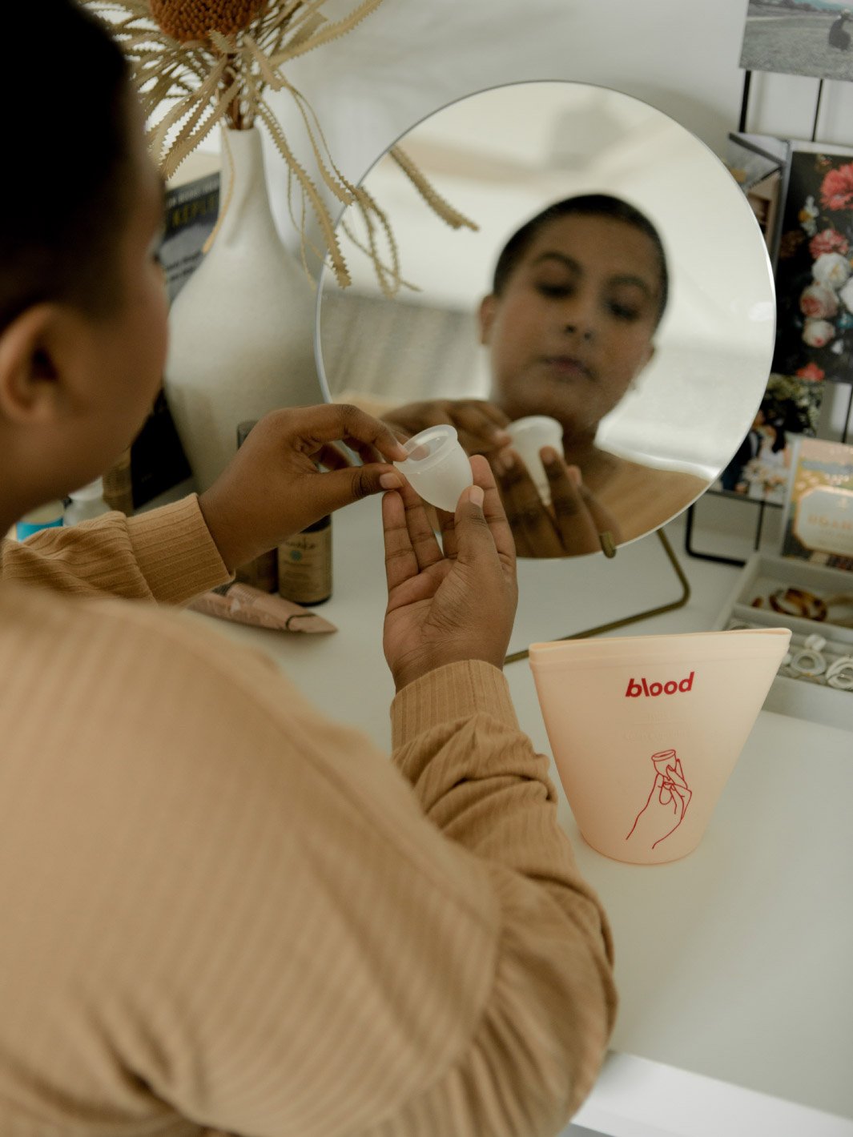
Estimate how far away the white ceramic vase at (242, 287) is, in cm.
107.8
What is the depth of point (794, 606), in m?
1.010
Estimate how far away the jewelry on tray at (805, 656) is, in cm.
91.1
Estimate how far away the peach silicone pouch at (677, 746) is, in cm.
70.8
